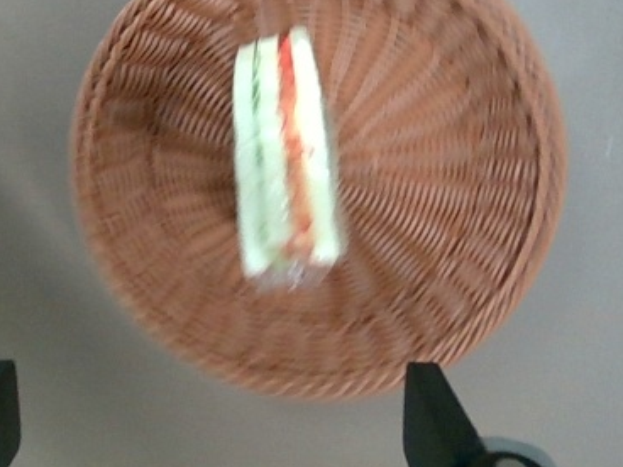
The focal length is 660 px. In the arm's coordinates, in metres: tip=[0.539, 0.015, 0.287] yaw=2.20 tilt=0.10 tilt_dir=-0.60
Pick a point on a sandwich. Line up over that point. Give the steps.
Sandwich: at (285, 161)
Spot straight below the gripper: (271, 194)
Error right in the image ≈ 0.006 m
Error up in the image ≈ 0.014 m
Image right, in the arm's axes = (cos(yaw), sin(yaw)) = (cos(2.20), sin(2.20)) = (-0.589, 0.808)
Image up, in the arm's axes = (-sin(yaw), cos(yaw)) = (-0.808, -0.589)
Move = error right * image right + error up * image up = 0.006 * (-0.589, 0.808) + 0.014 * (-0.808, -0.589) = (-0.015, -0.003) m
New position = tip + move = (0.539, 0.015) + (-0.015, -0.003) = (0.524, 0.012) m
Length of the move = sqrt((-0.015)^2 + (-0.003)^2) = 0.015 m
Lined up before the move (within 0.02 m)? 0.015 < 0.02, so yes
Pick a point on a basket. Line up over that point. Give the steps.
Basket: at (456, 136)
Spot straight below the gripper: (271, 194)
Error right in the image ≈ 0.111 m
Error up in the image ≈ 0.015 m
Image right, in the arm's axes = (cos(yaw), sin(yaw)) = (cos(2.20), sin(2.20)) = (-0.589, 0.808)
Image up, in the arm's axes = (-sin(yaw), cos(yaw)) = (-0.808, -0.589)
Move = error right * image right + error up * image up = 0.111 * (-0.589, 0.808) + 0.015 * (-0.808, -0.589) = (-0.077, 0.081) m
New position = tip + move = (0.539, 0.015) + (-0.077, 0.081) = (0.462, 0.096) m
Length of the move = sqrt((-0.077)^2 + 0.081^2) = 0.112 m
Lined up before the move (within 0.02 m)? 0.112 >= 0.02, so no
